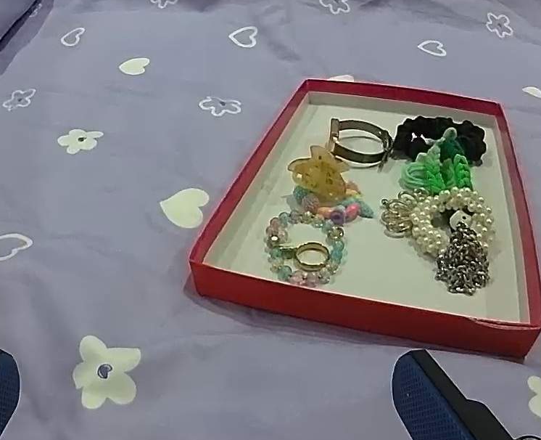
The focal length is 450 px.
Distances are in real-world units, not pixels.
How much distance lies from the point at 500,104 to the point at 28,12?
26.80 inches

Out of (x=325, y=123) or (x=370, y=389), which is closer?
(x=370, y=389)

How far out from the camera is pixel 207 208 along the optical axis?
12.94 inches

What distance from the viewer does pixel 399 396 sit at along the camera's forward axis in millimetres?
110

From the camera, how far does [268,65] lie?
50.4 centimetres

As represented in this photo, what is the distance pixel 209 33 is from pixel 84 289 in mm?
401

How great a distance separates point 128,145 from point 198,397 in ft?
0.84

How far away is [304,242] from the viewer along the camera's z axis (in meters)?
0.31

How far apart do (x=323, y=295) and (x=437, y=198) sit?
0.13 meters

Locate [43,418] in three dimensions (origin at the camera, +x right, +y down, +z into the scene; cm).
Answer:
(-11.6, 10.5, 19.7)

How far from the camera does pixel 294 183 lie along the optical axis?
359 mm

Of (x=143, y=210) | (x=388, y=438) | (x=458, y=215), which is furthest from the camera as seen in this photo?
(x=143, y=210)

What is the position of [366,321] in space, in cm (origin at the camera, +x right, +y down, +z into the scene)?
(5.3, 5.4, 23.6)

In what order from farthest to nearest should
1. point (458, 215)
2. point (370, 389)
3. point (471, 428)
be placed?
point (458, 215)
point (370, 389)
point (471, 428)

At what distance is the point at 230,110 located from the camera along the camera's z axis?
1.419 ft

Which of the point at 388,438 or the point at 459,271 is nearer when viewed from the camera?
the point at 388,438

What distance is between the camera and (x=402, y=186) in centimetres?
35.4

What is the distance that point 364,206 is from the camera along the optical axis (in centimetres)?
32.7

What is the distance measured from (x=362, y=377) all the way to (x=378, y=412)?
22mm

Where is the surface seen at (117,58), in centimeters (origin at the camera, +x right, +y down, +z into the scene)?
(-18.6, -20.4, 51.2)

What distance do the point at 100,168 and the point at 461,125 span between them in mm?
328

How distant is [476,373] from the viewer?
20.5cm

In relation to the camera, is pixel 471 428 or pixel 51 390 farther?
pixel 51 390
